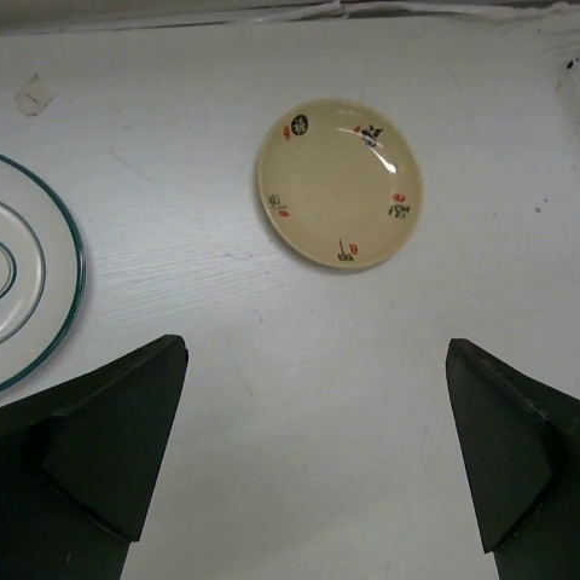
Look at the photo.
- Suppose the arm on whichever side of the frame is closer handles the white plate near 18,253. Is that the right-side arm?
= no
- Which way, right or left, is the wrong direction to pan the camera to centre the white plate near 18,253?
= right
